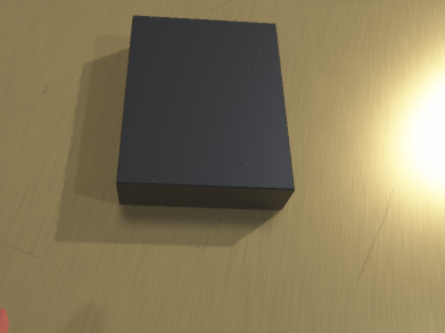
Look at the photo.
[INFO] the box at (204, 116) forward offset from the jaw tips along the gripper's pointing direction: 13.8 cm.
